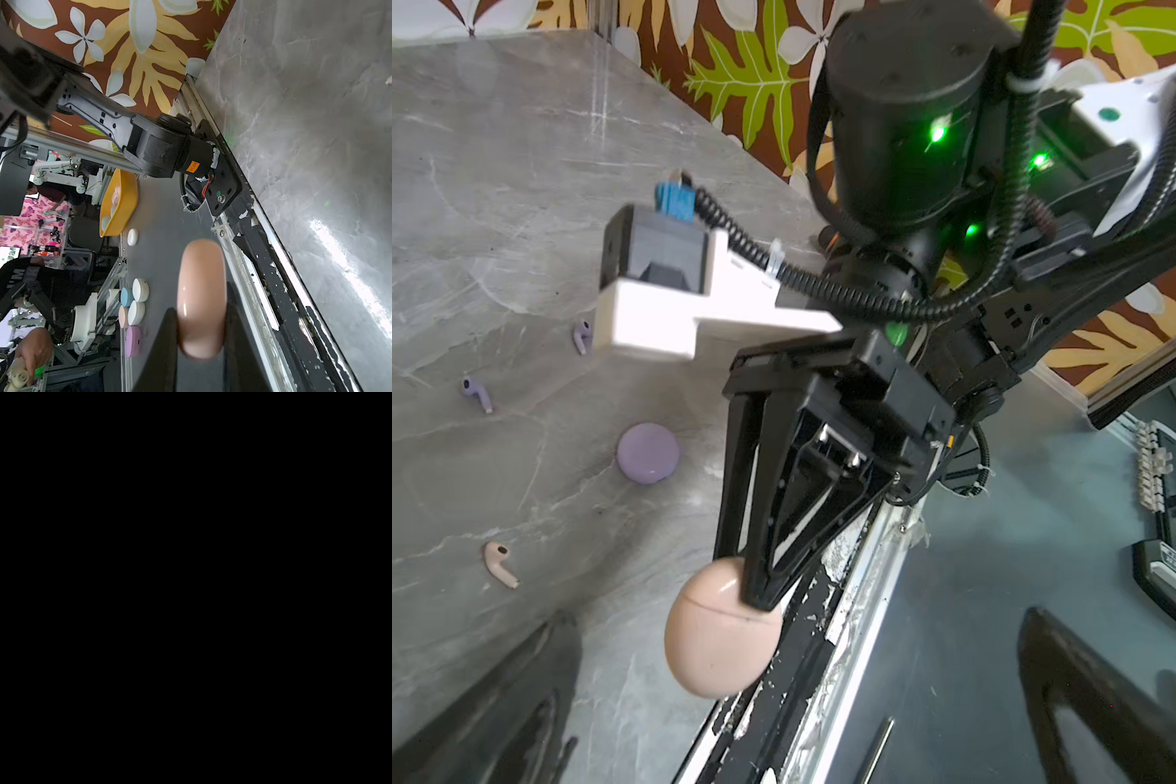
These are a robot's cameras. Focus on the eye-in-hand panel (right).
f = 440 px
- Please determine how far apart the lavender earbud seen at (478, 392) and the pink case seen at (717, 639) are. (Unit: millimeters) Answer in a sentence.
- The distance separating the lavender earbud seen at (478, 392) and the pink case seen at (717, 639) is roughly 301 mm.
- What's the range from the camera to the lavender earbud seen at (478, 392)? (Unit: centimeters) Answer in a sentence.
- Relative to the camera, the lavender earbud seen at (478, 392) sits at a depth of 35.1 cm.
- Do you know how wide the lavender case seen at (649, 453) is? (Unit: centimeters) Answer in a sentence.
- A gripper closing on the lavender case seen at (649, 453) needs an opening of about 4.9 cm.
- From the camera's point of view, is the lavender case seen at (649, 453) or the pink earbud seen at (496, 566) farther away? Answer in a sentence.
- Looking at the pink earbud seen at (496, 566) and the lavender case seen at (649, 453), the one further back is the lavender case.
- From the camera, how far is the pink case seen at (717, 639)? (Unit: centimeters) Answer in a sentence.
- Along the camera's viewing axis, the pink case seen at (717, 639) is 16.9 cm out.
